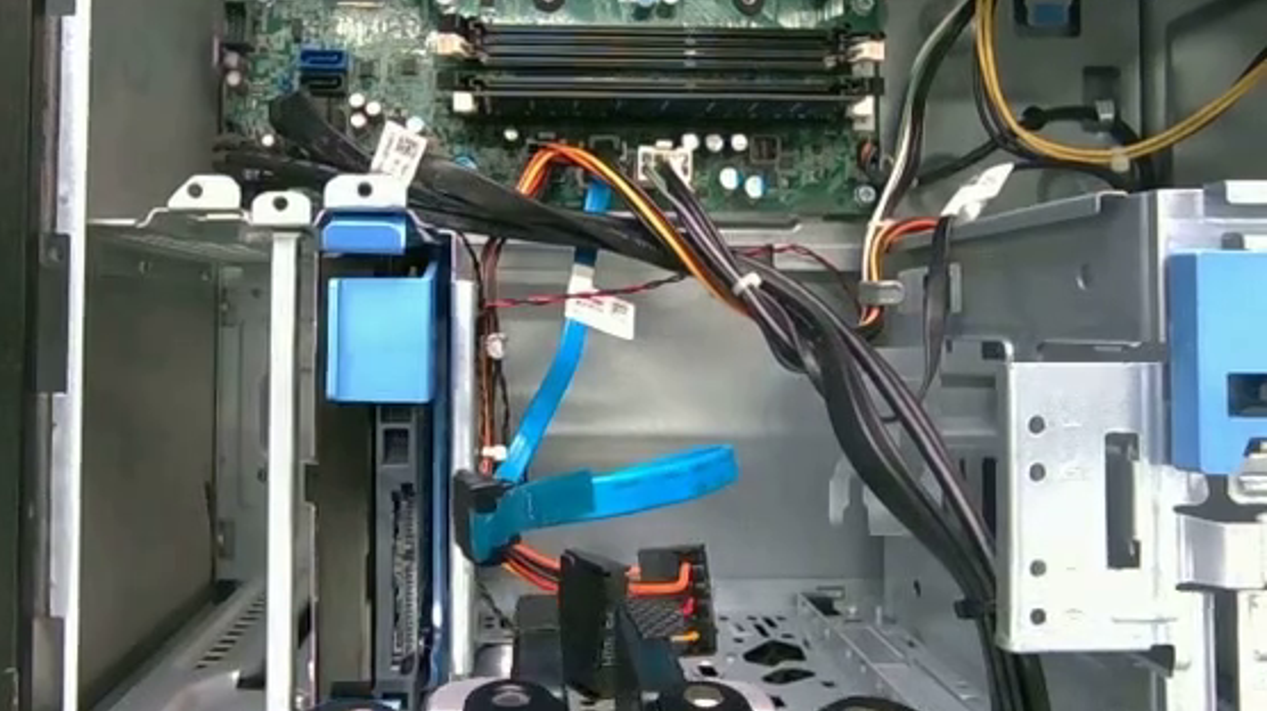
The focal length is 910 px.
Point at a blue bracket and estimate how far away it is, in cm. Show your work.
Position in the image: (1213, 285)
Edges: (1216, 251), (1216, 475)
Span in the image = 475 - 251 = 224 px
True span ~ 4.5 cm
Depth = focal length * true span / span in the image = 910 * 4.5 / 224 = 18.3 cm
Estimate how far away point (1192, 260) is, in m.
0.183
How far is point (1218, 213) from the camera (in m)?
0.190
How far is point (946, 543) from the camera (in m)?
0.222
